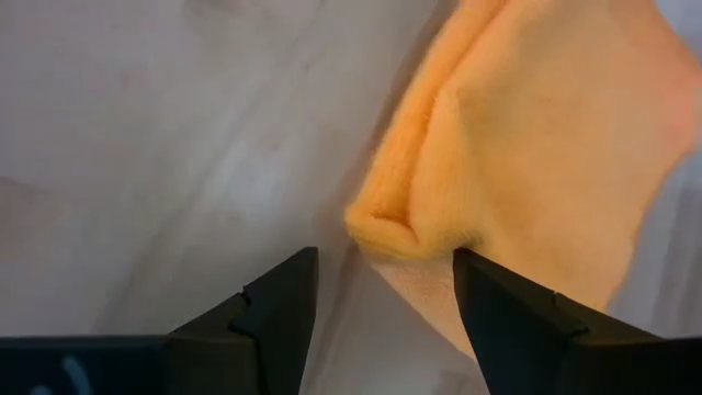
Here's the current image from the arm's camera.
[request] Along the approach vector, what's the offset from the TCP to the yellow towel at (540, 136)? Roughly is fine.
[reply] The yellow towel at (540, 136) is 6 cm ahead.
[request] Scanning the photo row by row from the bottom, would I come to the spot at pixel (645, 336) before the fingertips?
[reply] Yep.
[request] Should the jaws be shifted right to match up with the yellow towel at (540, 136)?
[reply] Yep
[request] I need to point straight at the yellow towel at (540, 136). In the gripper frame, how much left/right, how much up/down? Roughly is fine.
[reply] You'd move 7 cm to the right and 3 cm up.
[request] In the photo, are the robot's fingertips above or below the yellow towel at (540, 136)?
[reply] The robot's fingertips appear below the yellow towel at (540, 136) in the photo.
